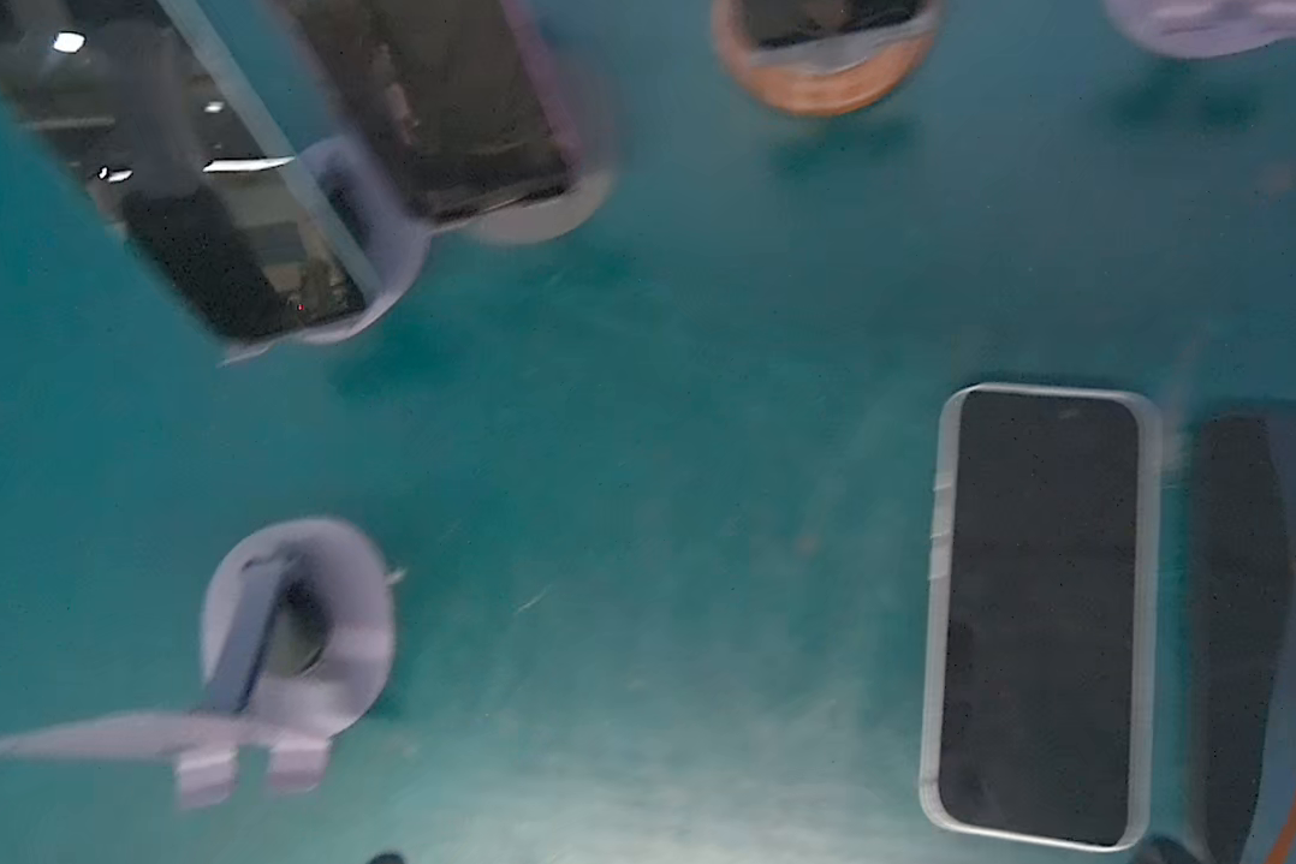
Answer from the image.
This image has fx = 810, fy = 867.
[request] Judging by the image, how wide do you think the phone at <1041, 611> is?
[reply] About 3.0in.
